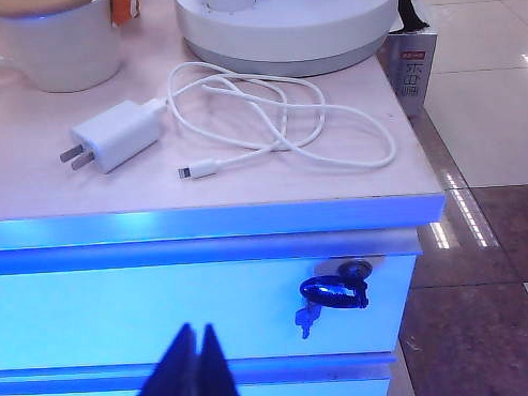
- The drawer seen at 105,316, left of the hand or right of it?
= left
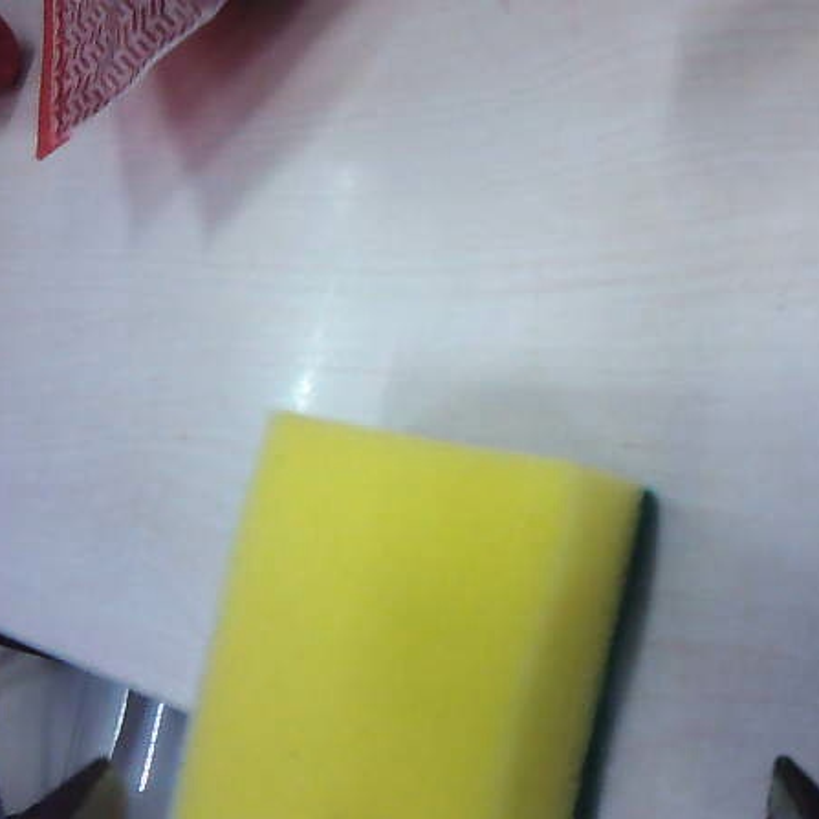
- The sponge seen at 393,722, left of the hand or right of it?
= left
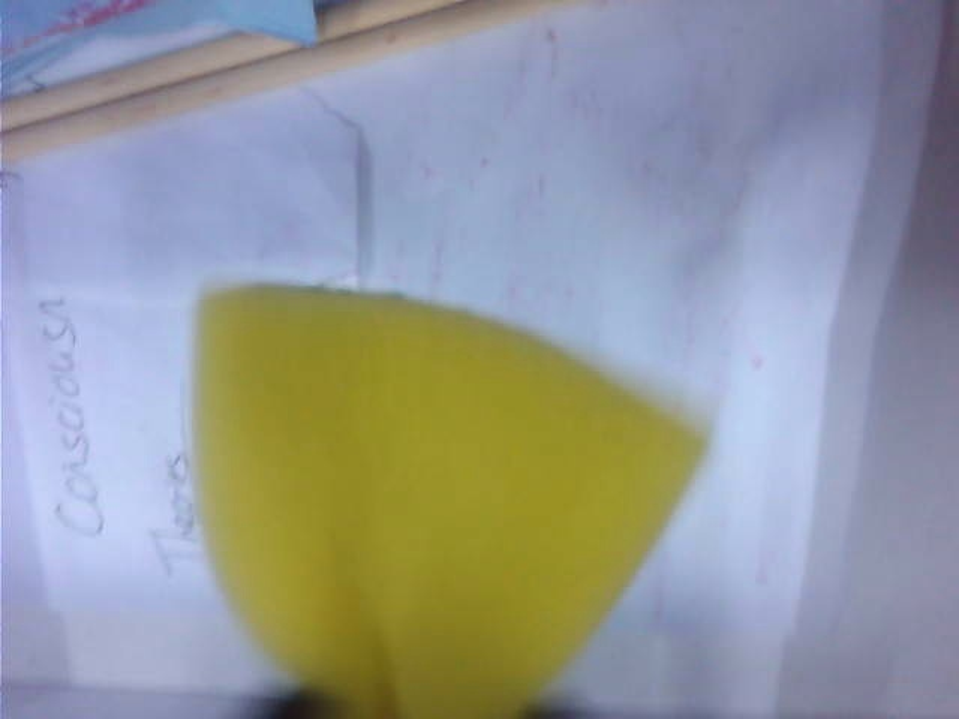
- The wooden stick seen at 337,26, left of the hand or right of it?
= left
